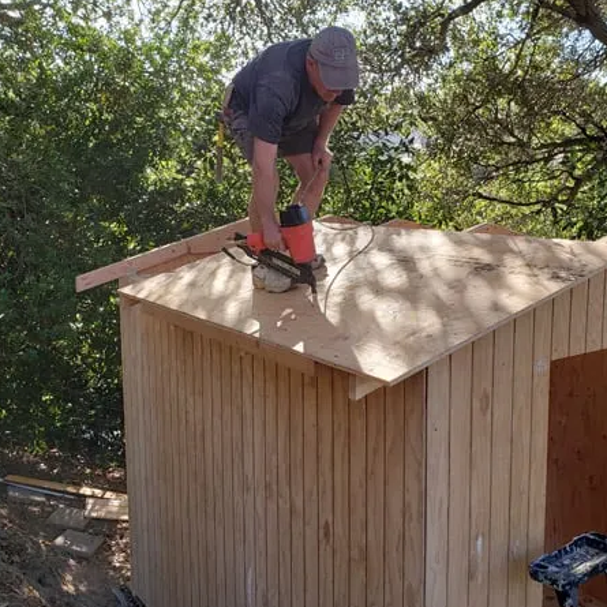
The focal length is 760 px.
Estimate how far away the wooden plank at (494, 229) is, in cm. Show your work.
Edge pixels: (464, 229), (518, 233)
Real size ≈ 32.4 cm
Size in the image = √((518 - 464)² + (233 - 229)²) = 54 px
Distance from the camera = focal length × real size / size in the image = 760 × 32.4 / 54 = 456.0 cm
